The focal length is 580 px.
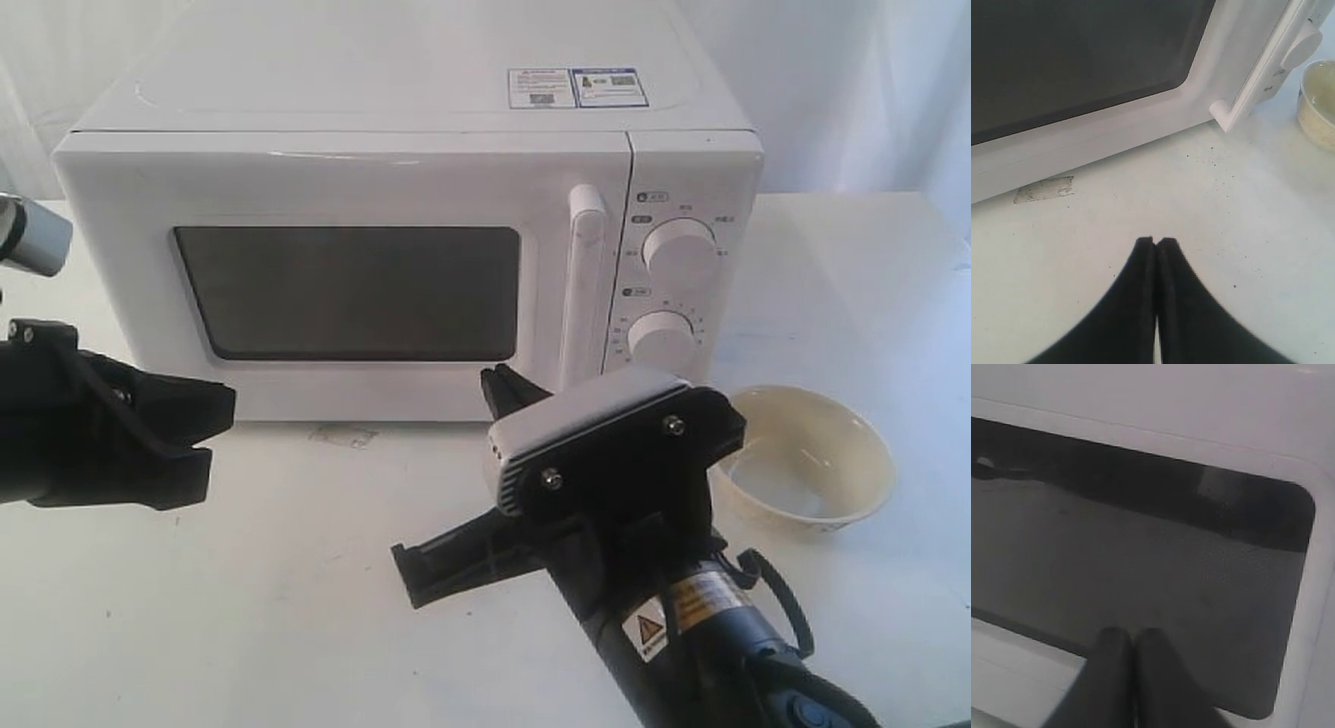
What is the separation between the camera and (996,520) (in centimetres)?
31.0

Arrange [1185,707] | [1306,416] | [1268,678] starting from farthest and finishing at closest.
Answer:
[1268,678] > [1306,416] > [1185,707]

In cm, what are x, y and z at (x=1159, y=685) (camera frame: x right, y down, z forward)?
(0.1, 2.2, 9.3)

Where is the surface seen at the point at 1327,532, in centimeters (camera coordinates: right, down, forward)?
(6.7, -0.5, 22.7)

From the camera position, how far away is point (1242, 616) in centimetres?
27.0

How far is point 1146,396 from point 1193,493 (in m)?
0.047

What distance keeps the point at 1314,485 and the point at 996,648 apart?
21.3cm

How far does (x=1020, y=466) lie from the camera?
28.7cm

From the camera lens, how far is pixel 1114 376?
0.783ft

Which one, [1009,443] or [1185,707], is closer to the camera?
[1185,707]

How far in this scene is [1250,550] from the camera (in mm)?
253

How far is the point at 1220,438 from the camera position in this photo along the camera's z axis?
9.10 inches

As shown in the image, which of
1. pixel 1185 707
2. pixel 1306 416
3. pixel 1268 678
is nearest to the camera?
pixel 1185 707

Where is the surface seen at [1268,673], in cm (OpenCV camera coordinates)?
(5.3, 5.9, 27.5)

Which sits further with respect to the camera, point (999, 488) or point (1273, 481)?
point (999, 488)

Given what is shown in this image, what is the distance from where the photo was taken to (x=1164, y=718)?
0.084m

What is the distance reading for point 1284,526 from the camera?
24.0cm

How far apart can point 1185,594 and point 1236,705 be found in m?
0.062

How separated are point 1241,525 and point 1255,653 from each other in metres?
0.064

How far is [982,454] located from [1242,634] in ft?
0.517

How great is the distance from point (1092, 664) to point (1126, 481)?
17.3cm

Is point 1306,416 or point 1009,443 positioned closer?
point 1306,416

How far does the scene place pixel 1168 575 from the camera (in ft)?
0.914
